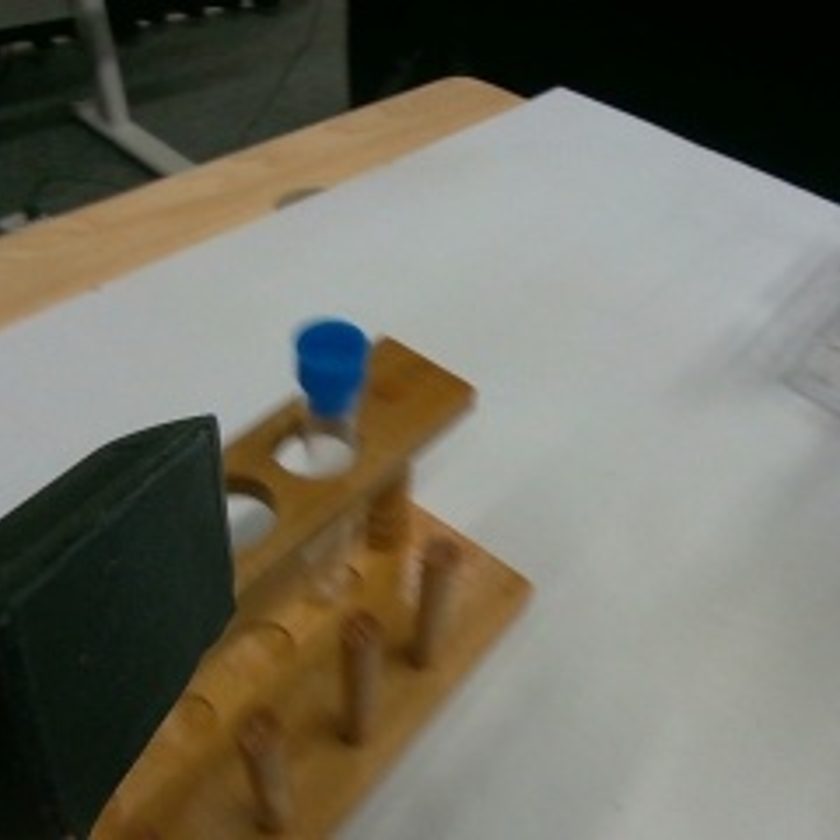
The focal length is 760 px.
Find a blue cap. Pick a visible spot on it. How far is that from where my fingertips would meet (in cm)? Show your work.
Where the fingertips would meet: pixel (582, 472), depth ≈ 11.4 cm
Blue cap: pixel (330, 341), depth ≈ 17.1 cm
Ahead = object depth − fingertip depth = 17.1 − 11.4 = 5.7 cm
Right of the fingertips ≈ -5.2 cm
Down from the fingertips ≈ -2.6 cm
Straight-line distance = √(ahead² + right² + down²) = √(5.7² + (-5.2)² + (-2.6)²) = 8.1 cm
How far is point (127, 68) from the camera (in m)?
1.92
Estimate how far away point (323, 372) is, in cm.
16.6
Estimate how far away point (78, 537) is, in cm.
6.2
